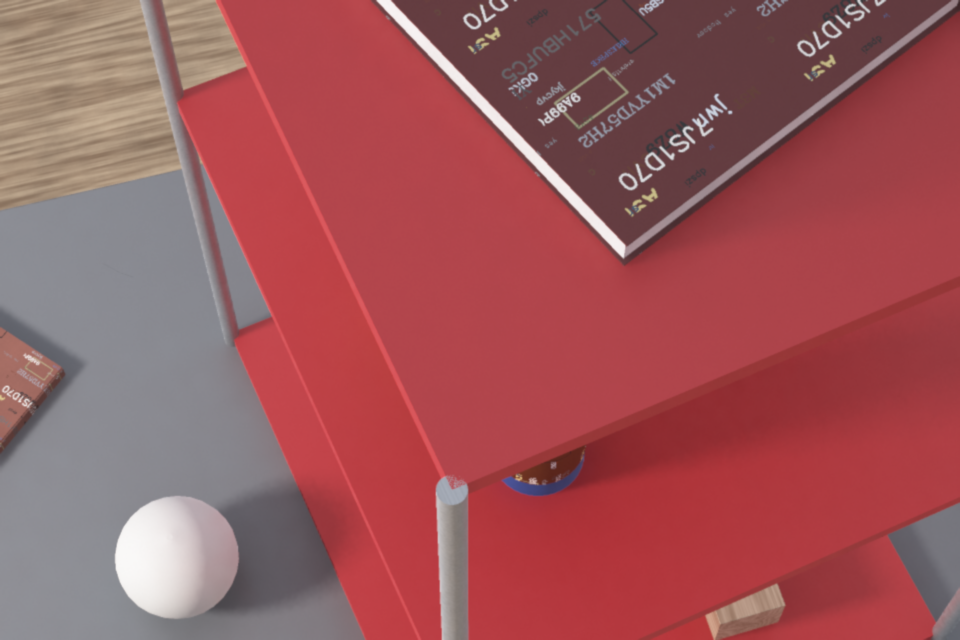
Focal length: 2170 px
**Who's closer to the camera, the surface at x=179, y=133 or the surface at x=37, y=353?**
the surface at x=179, y=133

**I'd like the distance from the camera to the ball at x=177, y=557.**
around 1.2 meters

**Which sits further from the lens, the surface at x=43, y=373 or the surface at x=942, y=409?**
the surface at x=43, y=373

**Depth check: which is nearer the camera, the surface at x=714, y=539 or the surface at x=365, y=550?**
the surface at x=714, y=539

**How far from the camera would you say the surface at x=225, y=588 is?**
around 1.3 meters

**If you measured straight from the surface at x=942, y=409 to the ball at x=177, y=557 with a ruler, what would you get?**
around 0.5 meters

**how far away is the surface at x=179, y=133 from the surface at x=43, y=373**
around 0.3 meters

